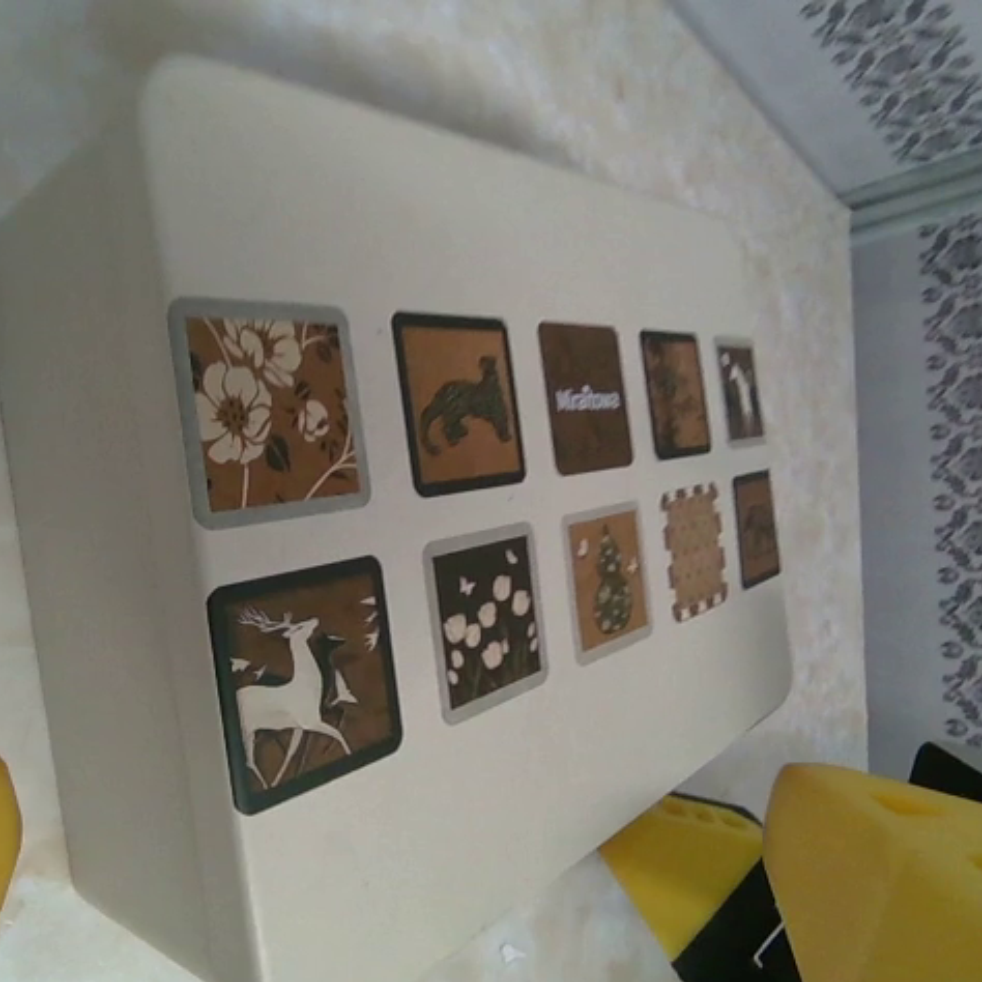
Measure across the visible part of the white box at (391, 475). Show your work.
Physical size ≈ 17.5 cm
Edge pixels: (343, 102), (454, 950)
Apparent size = √((454 - 343)² + (950 - 102)²) = 855 px
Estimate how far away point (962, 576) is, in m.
0.644
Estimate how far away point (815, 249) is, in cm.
62.0
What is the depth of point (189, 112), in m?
0.137
